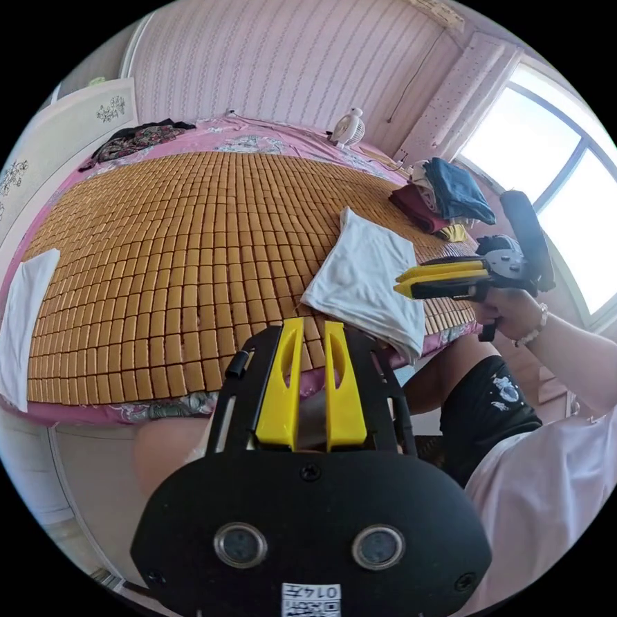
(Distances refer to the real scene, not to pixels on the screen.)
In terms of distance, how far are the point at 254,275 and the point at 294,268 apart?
3.29 inches

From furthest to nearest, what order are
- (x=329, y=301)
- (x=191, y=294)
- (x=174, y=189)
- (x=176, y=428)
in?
(x=174, y=189)
(x=329, y=301)
(x=191, y=294)
(x=176, y=428)

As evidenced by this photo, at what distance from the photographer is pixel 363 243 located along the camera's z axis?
50.2 cm

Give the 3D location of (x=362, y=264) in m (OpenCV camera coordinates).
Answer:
(0.131, -0.107, 0.457)

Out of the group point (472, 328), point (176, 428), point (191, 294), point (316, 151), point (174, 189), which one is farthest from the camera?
point (316, 151)

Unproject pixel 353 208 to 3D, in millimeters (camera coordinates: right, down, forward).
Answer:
(158, -358, 635)

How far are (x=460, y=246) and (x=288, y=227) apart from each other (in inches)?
37.61

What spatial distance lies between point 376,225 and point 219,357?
0.553 m

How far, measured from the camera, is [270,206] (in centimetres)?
50.5

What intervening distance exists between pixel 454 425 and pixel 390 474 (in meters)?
0.490

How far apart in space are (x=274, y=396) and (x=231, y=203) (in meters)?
0.550

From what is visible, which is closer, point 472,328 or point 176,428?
point 176,428

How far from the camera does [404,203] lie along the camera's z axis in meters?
0.752

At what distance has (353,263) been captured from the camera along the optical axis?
0.451 meters

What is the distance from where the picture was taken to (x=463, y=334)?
522 mm

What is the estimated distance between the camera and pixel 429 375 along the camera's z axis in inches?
22.09

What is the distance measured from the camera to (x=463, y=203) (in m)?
0.590

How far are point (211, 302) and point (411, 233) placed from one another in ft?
2.402

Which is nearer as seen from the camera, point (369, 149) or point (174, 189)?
point (174, 189)

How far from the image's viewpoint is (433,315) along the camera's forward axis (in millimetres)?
453

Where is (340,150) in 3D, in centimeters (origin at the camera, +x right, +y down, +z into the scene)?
(21.8, -114.3, 113.2)

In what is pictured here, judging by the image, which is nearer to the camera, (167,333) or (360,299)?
(167,333)

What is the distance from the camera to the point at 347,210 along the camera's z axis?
0.547m
